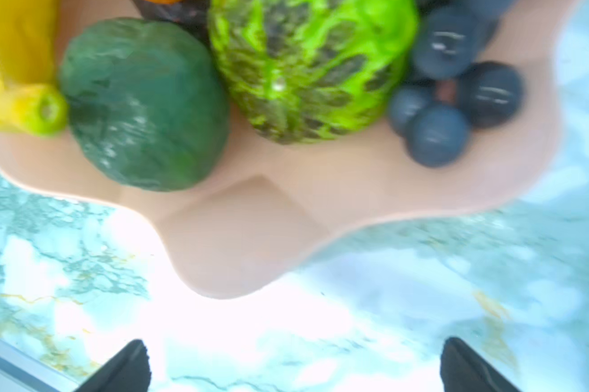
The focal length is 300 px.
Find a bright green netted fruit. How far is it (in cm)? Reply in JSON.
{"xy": [308, 32], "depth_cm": 8.5}
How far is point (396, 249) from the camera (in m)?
0.154
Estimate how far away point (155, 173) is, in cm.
9.9
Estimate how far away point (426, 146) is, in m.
0.089
